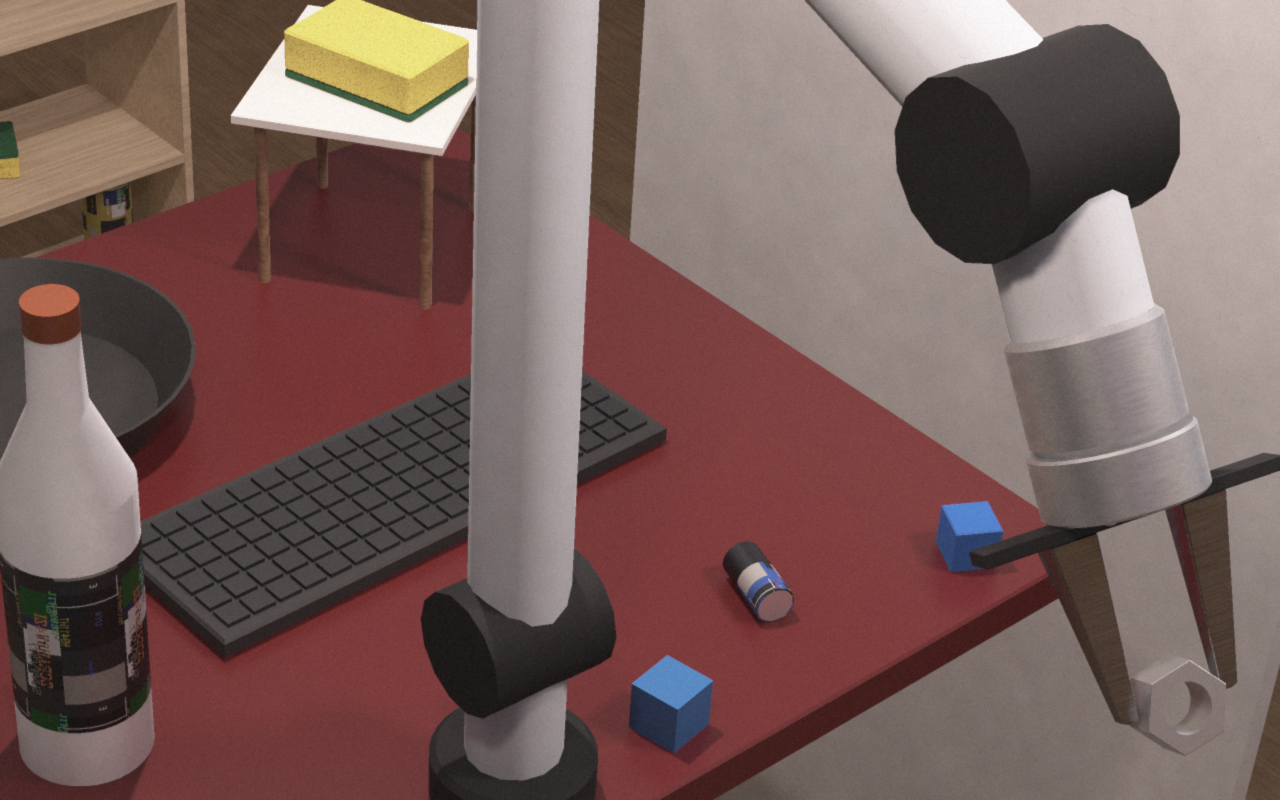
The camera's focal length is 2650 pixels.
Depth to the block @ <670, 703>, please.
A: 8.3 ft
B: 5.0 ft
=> B
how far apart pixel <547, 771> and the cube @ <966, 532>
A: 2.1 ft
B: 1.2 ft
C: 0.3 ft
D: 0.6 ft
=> B
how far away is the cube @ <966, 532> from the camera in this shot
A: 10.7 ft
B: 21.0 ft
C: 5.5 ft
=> C
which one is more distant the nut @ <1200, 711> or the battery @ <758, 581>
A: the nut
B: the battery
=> B
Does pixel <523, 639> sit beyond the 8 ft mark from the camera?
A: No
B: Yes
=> A
